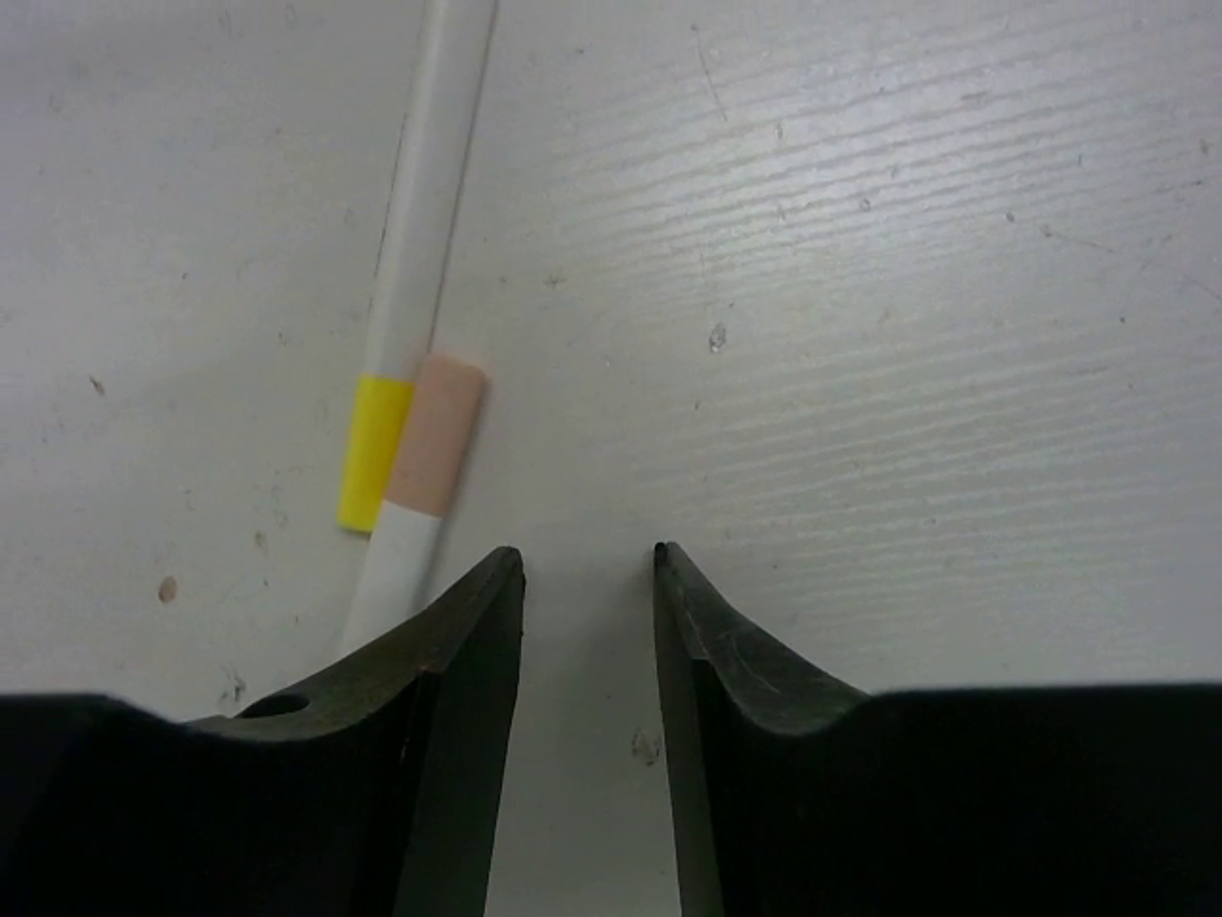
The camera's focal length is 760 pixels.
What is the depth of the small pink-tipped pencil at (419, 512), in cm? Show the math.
Actual size ≈ 1.2 cm
Opposite edges: (383, 502), (442, 519)
Apparent size = √((442 − 383)² + (519 − 502)²) = 61 px
Distance from the camera = focal length × actual size ÷ apparent size = 760 × 1.2 ÷ 61 = 15.0 cm
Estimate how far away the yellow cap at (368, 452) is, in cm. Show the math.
Actual size ≈ 3.2 cm
Opposite edges: (350, 528), (388, 376)
Apparent size = √((388 − 350)² + (528 − 376)²) = 157 px
Distance from the camera = focal length × actual size ÷ apparent size = 760 × 3.2 ÷ 157 = 15.5 cm
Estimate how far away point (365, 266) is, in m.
0.153
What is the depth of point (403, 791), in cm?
6.6
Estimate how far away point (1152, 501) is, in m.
0.141
